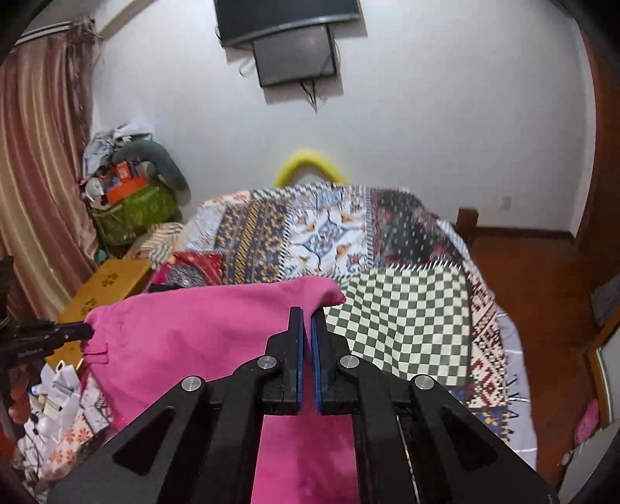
Am I right that pixel (149, 84) is closer to the camera than pixel (113, 301), or not? Reply YES or NO. NO
How far away from the viewer does pixel (145, 117) sit in inches? Number only. 47.9
Range to pixel (157, 259) in inches? Number only. 30.5
Does pixel (419, 180) sit beyond the 100 inches mark from the camera? Reply YES or NO. NO
